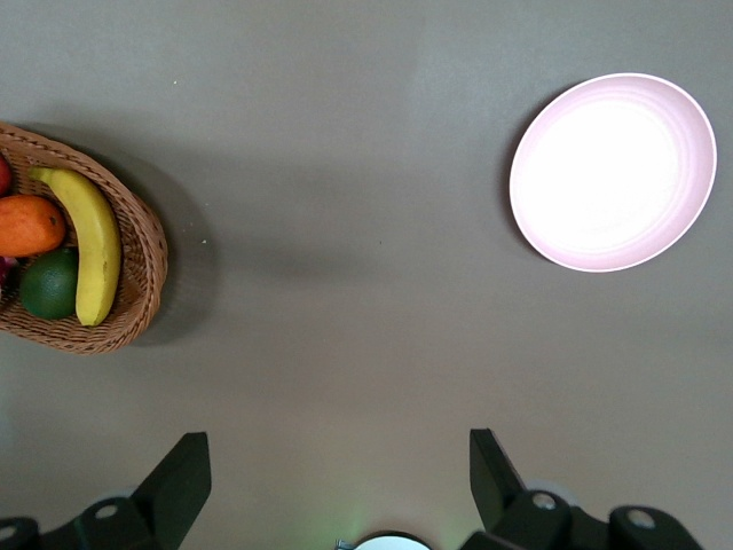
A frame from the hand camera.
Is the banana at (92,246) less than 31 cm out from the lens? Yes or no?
No.
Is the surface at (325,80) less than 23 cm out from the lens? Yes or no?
No.
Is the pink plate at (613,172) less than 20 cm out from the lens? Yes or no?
No.
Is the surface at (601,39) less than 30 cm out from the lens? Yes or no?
No.
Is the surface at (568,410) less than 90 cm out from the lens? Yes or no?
Yes.
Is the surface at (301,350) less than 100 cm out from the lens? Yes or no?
Yes.
